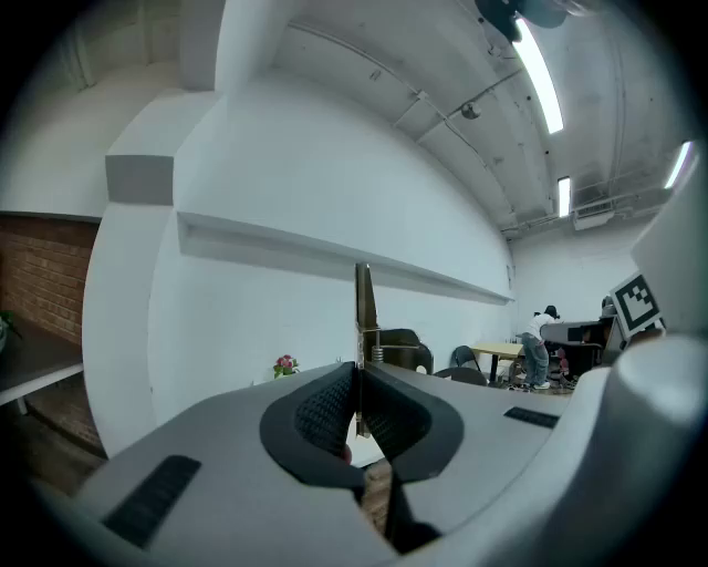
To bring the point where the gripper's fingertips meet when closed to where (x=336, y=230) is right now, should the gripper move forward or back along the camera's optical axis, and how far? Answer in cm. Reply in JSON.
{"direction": "forward", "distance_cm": 76.9}

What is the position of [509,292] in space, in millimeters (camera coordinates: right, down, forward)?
(3239, 224, 2762)

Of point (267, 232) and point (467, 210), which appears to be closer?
point (267, 232)

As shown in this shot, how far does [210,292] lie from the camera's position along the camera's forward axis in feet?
2.199

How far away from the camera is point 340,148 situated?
3.212 feet

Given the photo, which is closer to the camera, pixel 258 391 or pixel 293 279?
pixel 258 391

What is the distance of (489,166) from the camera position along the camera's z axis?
1.786 meters

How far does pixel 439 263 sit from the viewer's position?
1.359m

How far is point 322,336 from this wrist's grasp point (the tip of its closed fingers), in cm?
89.1

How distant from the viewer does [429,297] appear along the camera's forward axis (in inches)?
59.07

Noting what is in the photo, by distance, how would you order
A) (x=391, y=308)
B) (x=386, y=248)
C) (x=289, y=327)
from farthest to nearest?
(x=391, y=308) → (x=386, y=248) → (x=289, y=327)

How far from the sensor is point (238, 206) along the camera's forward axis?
63.4 cm

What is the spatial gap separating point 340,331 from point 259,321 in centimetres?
46.7

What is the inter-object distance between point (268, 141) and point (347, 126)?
0.707m

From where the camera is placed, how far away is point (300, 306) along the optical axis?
0.896 meters

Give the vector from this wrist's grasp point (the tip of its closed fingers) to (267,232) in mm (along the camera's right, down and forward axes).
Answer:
(-435, -299, 634)

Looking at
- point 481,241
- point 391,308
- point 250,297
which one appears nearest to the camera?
point 250,297

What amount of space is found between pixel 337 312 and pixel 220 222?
0.790 metres

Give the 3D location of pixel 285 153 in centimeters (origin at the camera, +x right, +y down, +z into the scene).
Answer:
(-39.2, -73.6, 77.6)

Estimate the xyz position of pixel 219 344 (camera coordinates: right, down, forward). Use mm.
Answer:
(-661, 308, 660)

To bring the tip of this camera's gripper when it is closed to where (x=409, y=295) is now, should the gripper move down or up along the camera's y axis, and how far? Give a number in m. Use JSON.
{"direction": "down", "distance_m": 0.054}

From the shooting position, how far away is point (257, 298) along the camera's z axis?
785 millimetres

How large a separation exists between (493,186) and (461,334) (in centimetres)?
252.3

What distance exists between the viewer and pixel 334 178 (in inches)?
36.15

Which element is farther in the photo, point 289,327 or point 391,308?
point 391,308

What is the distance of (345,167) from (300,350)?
1.164 m

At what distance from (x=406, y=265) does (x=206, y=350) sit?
132.2 centimetres
